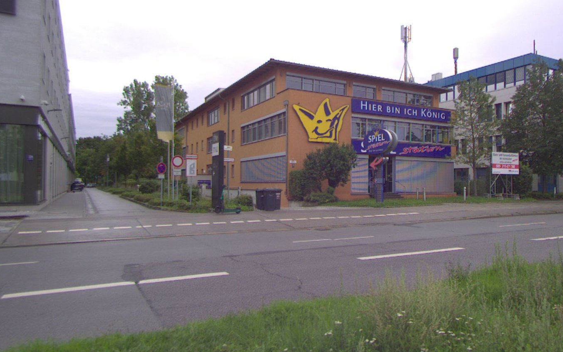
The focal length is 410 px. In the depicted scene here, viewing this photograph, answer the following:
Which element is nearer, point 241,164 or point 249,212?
point 249,212

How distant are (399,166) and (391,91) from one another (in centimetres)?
708

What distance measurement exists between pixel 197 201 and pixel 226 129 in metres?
23.2

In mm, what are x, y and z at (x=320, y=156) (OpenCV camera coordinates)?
(2666, -1259, 27601)

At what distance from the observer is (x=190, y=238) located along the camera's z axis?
12.0 m

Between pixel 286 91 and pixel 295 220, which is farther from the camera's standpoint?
pixel 286 91

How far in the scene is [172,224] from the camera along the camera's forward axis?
14824 millimetres

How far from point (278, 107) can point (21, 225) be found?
19.8 meters

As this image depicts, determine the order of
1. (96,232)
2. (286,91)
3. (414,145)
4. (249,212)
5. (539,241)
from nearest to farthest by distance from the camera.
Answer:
(539,241)
(96,232)
(249,212)
(286,91)
(414,145)

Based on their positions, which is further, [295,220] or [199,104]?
[199,104]

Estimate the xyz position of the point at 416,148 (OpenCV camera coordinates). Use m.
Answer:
(11.74, -2.33, 34.88)

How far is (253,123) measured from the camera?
3621 cm

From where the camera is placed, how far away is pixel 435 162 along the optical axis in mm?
36289

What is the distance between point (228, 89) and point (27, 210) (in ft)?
84.1

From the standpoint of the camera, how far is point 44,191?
25.8m

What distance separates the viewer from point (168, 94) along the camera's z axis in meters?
24.1

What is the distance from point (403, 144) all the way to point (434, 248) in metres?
26.1

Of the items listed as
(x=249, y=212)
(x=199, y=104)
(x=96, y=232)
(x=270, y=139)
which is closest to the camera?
(x=96, y=232)

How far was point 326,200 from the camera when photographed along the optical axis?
84.6ft

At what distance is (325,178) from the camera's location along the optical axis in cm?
3120

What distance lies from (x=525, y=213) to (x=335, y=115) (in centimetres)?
1559

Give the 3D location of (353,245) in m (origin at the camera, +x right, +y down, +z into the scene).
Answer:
(1.82, 1.66, 10.14)

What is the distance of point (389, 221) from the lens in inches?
641
